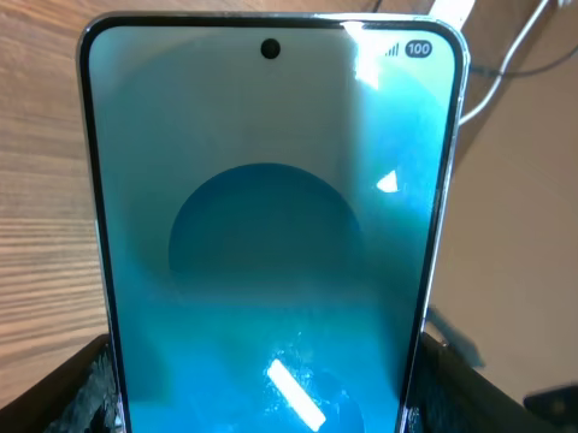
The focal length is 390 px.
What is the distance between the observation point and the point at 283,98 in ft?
0.243

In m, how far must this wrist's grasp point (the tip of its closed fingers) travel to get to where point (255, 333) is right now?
0.010

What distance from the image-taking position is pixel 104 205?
0.077 meters

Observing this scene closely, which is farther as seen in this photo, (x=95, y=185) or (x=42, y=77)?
(x=42, y=77)

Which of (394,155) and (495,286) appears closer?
(394,155)

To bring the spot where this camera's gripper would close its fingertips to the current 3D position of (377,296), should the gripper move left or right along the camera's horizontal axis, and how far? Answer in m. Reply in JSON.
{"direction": "right", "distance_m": 0.026}

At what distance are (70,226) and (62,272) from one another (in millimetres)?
43

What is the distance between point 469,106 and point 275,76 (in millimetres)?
729

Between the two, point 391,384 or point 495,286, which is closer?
point 391,384

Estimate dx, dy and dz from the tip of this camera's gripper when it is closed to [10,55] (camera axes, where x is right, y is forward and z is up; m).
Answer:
(-0.142, 0.103, 0.120)

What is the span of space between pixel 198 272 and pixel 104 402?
0.117ft

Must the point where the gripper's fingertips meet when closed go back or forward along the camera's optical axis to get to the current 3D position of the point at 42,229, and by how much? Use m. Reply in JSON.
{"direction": "forward", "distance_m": 0.167}

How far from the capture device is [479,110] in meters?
0.760

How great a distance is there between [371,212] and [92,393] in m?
0.068

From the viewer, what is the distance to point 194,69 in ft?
0.234

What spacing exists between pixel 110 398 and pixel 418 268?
2.96 inches

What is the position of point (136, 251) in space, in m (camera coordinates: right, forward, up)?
(-0.032, 0.080, -0.007)

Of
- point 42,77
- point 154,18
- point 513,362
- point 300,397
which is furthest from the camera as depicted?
point 513,362

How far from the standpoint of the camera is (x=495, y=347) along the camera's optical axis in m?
0.816

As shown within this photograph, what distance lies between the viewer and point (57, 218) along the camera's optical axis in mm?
266

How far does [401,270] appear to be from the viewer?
3.34 inches

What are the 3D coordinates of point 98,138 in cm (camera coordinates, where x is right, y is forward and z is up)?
(-3.7, 7.4, 1.5)

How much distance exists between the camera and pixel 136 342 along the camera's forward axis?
8.6 cm

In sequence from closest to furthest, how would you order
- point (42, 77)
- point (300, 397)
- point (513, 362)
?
1. point (300, 397)
2. point (42, 77)
3. point (513, 362)

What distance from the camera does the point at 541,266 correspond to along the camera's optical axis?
0.765m

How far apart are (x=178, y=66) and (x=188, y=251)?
3.7 cm

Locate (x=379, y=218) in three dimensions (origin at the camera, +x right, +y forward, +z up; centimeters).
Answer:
(1.8, 8.1, 0.0)
